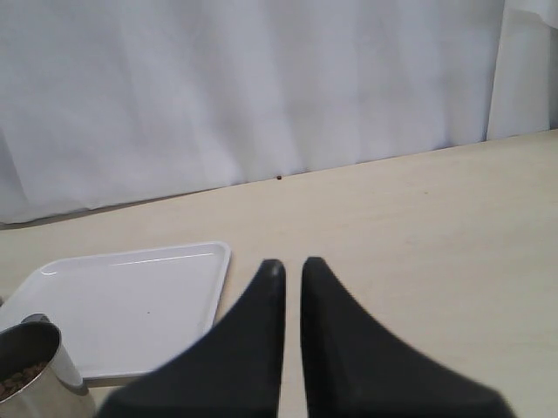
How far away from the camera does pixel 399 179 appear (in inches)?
24.63

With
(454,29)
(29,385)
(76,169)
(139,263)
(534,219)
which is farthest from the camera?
(76,169)

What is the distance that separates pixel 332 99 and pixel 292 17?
0.424 ft

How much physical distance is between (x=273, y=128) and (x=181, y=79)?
150 mm

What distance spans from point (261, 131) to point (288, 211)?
0.14 metres

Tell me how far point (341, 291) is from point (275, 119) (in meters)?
0.57

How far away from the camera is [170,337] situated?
417mm

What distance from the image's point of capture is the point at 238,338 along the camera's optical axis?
2.96 inches

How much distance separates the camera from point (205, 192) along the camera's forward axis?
2.299 ft

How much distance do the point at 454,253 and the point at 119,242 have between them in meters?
0.43

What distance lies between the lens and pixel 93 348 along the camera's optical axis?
1.380ft

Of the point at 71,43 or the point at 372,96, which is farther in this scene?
the point at 372,96

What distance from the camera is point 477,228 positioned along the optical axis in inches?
19.34

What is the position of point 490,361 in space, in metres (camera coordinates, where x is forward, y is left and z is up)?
(0.336, -0.164, -0.132)

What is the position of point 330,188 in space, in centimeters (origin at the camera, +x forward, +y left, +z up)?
(63.7, -7.7, 0.4)

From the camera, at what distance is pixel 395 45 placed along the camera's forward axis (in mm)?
605

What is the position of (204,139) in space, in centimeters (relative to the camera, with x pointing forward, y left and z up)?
(65.6, 11.3, 7.9)

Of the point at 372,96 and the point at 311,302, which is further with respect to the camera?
the point at 372,96

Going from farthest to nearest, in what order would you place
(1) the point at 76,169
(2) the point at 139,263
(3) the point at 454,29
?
(1) the point at 76,169, (3) the point at 454,29, (2) the point at 139,263

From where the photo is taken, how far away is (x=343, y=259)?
0.48 metres

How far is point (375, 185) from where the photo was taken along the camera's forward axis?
622 millimetres

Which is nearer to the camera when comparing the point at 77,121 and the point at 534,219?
the point at 534,219

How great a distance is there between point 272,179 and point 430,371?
2.089 feet
